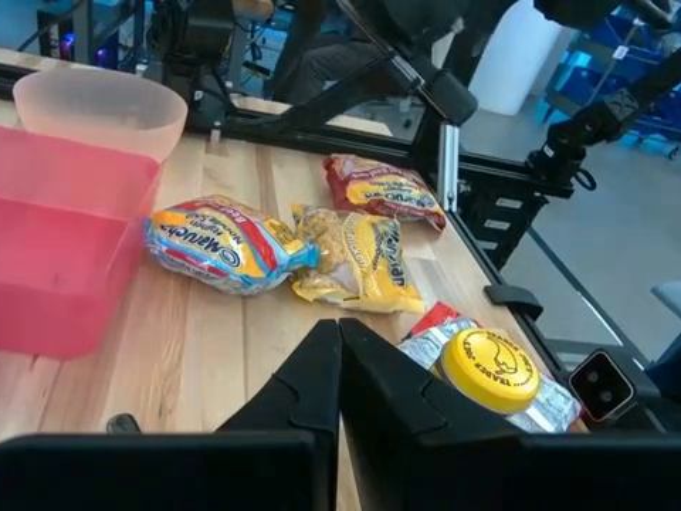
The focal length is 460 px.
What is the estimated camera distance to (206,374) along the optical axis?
1.027ft

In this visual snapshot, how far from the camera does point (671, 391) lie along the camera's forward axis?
786 mm

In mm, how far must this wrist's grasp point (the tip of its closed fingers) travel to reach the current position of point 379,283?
297

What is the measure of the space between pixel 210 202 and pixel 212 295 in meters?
0.084

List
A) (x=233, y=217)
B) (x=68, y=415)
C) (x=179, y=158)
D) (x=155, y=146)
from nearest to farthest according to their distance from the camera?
(x=68, y=415)
(x=233, y=217)
(x=155, y=146)
(x=179, y=158)

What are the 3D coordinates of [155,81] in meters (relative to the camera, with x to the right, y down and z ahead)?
(-0.241, -0.226, 0.578)

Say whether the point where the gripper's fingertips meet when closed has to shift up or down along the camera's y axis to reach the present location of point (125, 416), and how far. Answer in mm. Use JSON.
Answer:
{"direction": "down", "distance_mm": 78}

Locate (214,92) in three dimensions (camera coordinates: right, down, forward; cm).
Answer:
(-17.1, -22.0, 61.2)

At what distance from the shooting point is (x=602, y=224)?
122.33 inches

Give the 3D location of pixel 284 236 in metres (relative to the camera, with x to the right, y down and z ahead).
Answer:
(-0.050, -0.016, 0.396)

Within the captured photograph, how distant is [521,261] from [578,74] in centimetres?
276.9

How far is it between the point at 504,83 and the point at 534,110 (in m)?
0.697

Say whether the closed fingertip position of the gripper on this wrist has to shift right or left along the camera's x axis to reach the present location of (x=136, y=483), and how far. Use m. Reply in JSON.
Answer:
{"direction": "left", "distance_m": 0.016}

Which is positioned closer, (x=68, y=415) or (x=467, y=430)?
(x=467, y=430)

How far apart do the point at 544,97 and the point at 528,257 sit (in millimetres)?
2542

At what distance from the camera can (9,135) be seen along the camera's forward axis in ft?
1.211

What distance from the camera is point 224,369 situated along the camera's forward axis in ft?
1.054

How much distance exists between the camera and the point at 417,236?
22.02 inches

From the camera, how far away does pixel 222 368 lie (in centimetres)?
32.2

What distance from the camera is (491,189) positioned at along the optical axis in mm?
760

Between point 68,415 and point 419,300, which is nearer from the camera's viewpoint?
point 68,415

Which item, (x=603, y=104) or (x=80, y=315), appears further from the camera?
(x=603, y=104)

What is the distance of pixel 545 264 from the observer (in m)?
2.511

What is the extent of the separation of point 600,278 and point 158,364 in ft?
8.655

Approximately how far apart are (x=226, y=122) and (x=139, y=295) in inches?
13.56

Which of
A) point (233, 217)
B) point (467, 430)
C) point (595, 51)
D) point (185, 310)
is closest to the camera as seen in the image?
point (467, 430)

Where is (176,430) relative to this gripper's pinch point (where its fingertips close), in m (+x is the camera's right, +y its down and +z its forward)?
(-0.102, 0.088, 0.164)
